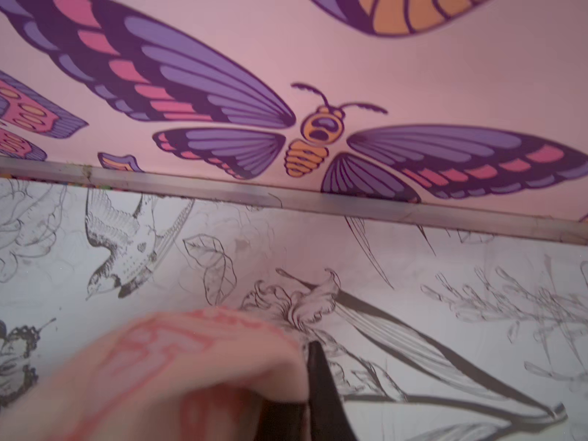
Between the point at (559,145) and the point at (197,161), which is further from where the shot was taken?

point at (197,161)

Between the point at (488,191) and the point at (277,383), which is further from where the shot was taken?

point at (488,191)

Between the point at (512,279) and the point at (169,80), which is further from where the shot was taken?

point at (512,279)

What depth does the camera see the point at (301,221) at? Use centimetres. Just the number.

23.2

